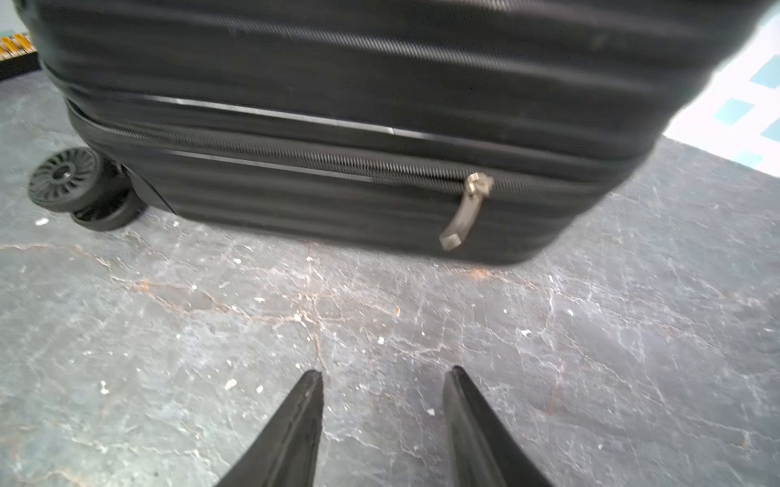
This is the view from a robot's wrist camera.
gripper tip distance to the zipper track at 295,156 = 4.4 in
